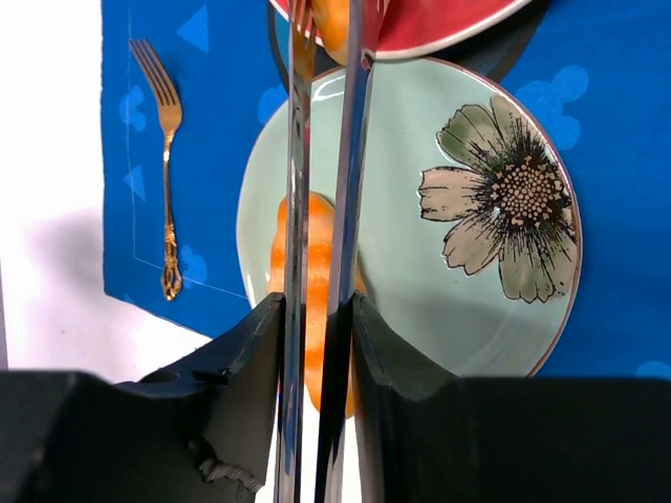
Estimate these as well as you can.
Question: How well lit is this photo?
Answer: The photo is brightly lit, with the white surface on the left looking very bright.

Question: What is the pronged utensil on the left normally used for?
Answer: Picking up and eating food

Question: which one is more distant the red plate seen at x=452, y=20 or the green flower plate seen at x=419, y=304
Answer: The green flower plate

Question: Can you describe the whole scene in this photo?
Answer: A gripper with two shiny metal fingers reaches over a pale green plate decorated with a large flower, with an orange object partly hidden behind the fingers. The plate rests on a blue patterned cloth, next to a gold-coloured fork. Part of a red plate shows at the top, and a white surface is visible on the left.

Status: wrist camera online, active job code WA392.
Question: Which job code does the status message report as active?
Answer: The active job code is WA392.

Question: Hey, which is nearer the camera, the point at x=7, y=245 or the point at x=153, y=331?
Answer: The point at x=153, y=331

